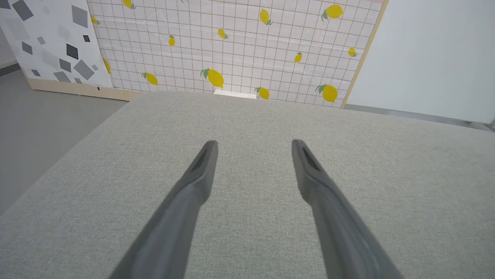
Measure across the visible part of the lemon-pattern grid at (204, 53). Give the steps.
True size ≈ 127.5 cm
Edges: (101, 53), (362, 53)
Apparent size = 362 − 101 = 261 px
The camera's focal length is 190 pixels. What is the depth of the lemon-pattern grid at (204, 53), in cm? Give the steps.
Depth = focal length × true size ÷ apparent size = 190 × 127.5 ÷ 261 = 92.8 cm
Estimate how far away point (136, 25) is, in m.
0.84
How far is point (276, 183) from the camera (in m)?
0.26
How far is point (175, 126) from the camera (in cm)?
34.9
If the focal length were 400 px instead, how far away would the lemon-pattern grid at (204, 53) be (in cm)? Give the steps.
Depth = focal length × true size ÷ apparent size = 400 × 127.5 ÷ 261 = 195.4 cm
